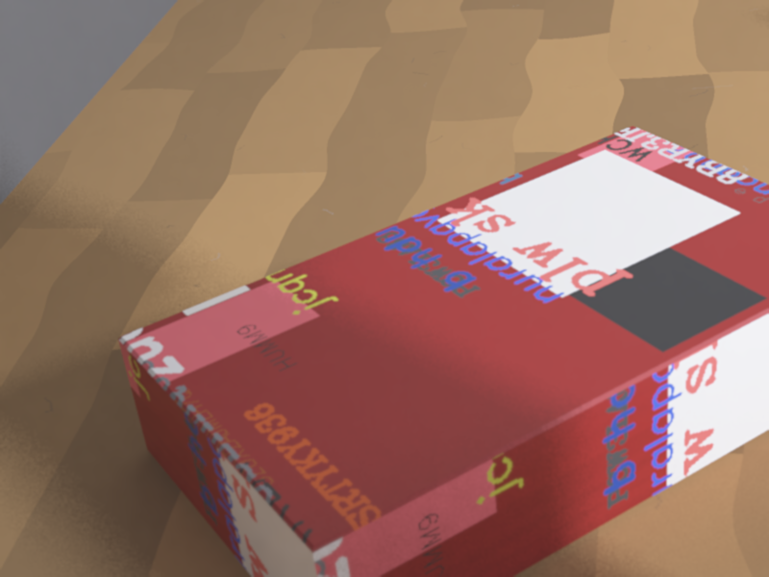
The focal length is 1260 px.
I'd like to know how much farther the surface at <516, 96> is than the surface at <376, 241> from where the camera is. Use a full sentence. The depth of the surface at <516, 96> exceeds that of the surface at <376, 241> by 155 mm.
How far does the surface at <376, 241> sit from the surface at <569, 206>? Use a full sentence. The distance from the surface at <569, 206> to the surface at <376, 241> is 52 mm.
From where the camera stands, is the surface at <18, 71> or the surface at <624, 363> closer? Use a full sentence. Between the surface at <18, 71> and the surface at <624, 363>, the one more in the foreground is the surface at <624, 363>.
Estimate depth: the surface at <569, 206>. Use a full sentence. From where the picture was taken, the surface at <569, 206> is about 330 mm away.
